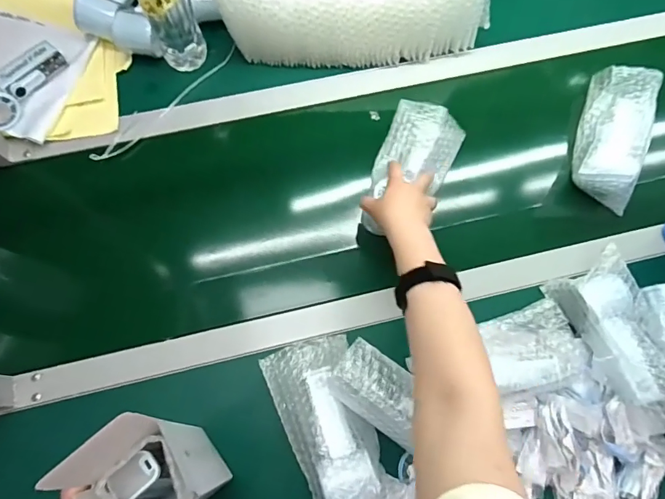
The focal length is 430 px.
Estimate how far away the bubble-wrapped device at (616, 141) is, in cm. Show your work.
Opposite edges: (639, 67), (601, 204)
Real size ~ 20.1 cm
Size in the image = sqrt((639 - 601)**2 + (204 - 67)**2) = 142 px
Depth = focal length * real size / size in the image = 430 * 20.1 / 142 = 60.9 cm
